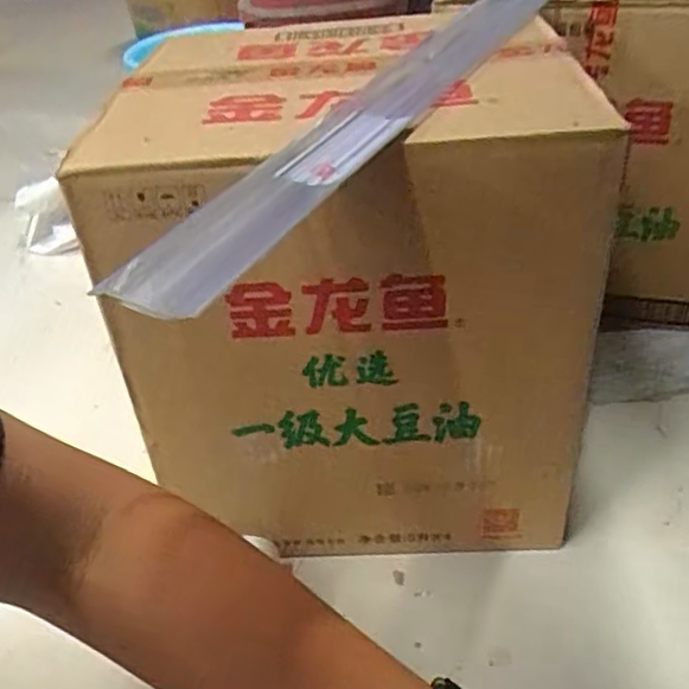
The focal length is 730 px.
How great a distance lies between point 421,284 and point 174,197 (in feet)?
0.519

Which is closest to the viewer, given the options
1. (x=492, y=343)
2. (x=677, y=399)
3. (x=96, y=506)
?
(x=96, y=506)

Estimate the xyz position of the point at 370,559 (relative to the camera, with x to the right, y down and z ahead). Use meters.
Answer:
(0.022, 0.182, 0.611)

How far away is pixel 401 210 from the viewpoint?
0.429m

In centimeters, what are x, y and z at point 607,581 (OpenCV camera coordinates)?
(21.3, 19.3, 59.2)

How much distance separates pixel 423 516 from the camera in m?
0.586

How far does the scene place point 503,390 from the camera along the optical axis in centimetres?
50.6

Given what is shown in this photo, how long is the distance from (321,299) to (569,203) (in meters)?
0.158

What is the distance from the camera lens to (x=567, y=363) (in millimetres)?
488

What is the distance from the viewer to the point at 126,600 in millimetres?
311

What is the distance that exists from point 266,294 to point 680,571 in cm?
40.5

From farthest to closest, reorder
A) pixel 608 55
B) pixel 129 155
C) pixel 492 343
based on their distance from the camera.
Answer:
pixel 608 55
pixel 492 343
pixel 129 155

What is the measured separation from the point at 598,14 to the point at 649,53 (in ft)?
0.190

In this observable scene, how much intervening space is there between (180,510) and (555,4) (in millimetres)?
531

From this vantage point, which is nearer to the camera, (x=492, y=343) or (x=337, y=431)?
(x=492, y=343)

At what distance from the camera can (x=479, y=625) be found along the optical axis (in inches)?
22.21

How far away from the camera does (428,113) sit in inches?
17.01

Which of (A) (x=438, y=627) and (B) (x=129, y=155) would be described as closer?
(B) (x=129, y=155)

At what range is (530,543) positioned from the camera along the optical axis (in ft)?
1.973

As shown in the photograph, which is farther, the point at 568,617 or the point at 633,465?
the point at 633,465

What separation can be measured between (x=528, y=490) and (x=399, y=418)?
126mm

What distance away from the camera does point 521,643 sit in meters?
0.548

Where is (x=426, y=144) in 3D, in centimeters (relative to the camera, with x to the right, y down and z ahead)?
(4.4, -10.9, 40.4)
